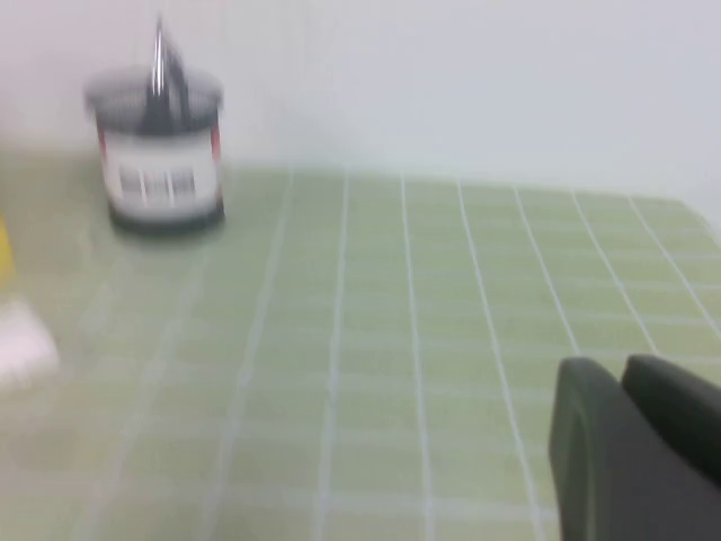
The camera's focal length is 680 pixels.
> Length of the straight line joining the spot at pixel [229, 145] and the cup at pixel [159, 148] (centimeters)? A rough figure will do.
~16 cm
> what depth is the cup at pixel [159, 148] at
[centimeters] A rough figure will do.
~44 cm
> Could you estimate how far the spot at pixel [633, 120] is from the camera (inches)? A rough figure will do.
~22 in
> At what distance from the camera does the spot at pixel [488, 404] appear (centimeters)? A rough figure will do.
~35 cm
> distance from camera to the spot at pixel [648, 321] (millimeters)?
~432 mm
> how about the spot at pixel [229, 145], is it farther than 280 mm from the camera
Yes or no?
yes
